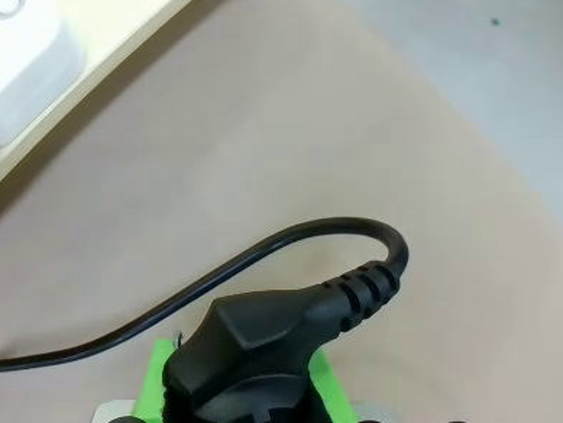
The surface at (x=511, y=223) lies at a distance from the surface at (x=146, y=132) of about 22.0 cm.
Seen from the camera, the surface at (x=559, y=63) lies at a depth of 130.0 cm.
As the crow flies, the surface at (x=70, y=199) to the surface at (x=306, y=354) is 20.6 cm.
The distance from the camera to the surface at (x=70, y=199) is 27.7 cm.
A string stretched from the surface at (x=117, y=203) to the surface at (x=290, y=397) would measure 19.2 cm.
